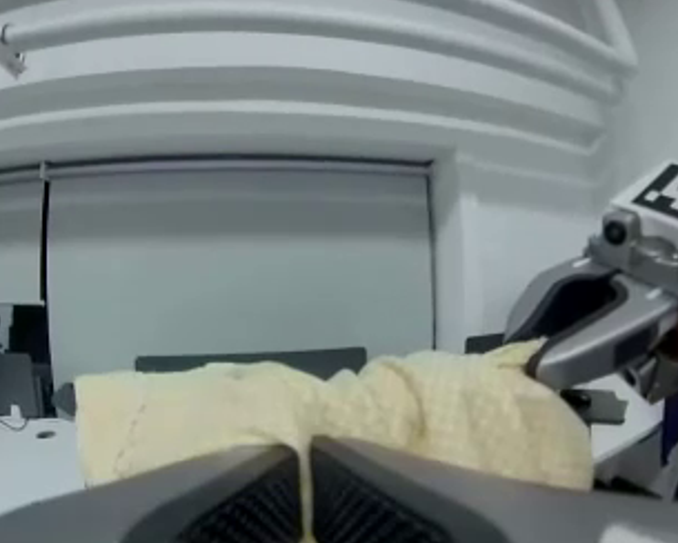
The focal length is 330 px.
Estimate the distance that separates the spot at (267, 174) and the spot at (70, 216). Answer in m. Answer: 0.900 m
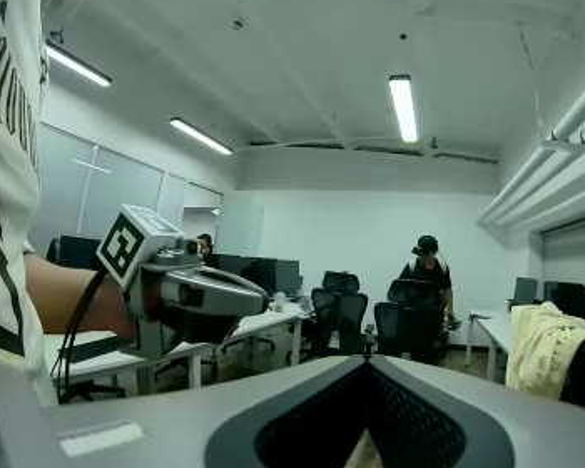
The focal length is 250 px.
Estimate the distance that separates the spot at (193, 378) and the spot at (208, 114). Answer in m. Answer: 4.738 m
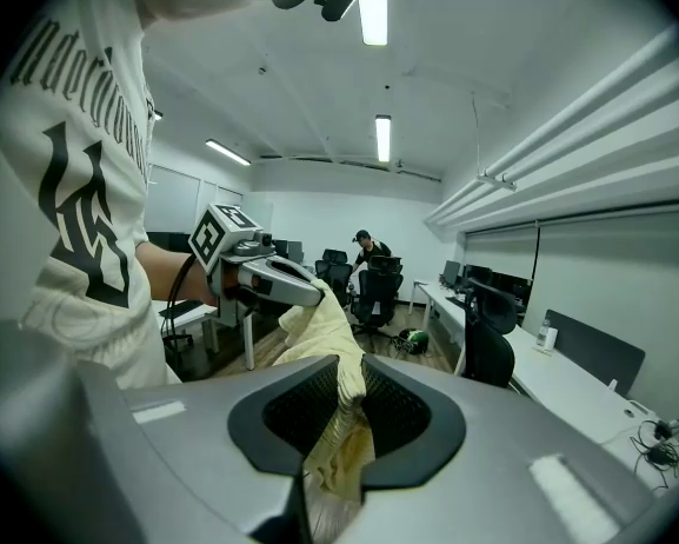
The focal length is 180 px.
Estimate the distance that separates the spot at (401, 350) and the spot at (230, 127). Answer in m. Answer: 5.648 m
